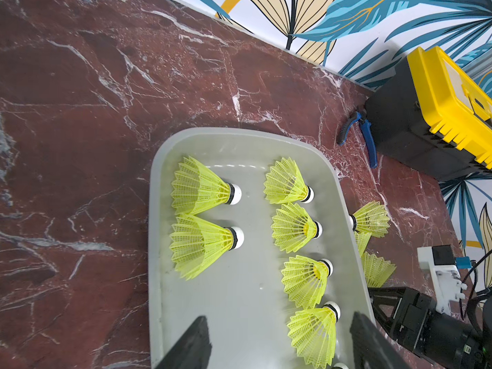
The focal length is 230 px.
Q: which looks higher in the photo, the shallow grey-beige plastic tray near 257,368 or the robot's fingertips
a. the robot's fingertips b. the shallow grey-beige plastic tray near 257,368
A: a
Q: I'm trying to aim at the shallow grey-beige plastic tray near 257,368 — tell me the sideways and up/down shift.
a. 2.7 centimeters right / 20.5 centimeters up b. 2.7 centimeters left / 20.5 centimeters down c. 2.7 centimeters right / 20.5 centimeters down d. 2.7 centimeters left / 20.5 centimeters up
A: b
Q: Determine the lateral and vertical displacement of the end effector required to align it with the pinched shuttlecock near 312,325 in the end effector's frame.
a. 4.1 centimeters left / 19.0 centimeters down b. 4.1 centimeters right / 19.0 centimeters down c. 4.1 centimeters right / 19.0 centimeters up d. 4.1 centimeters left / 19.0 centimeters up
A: b
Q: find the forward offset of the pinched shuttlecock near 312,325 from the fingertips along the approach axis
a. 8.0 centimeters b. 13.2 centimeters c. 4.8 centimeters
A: b
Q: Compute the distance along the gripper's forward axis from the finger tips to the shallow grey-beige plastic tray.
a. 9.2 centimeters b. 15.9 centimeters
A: a
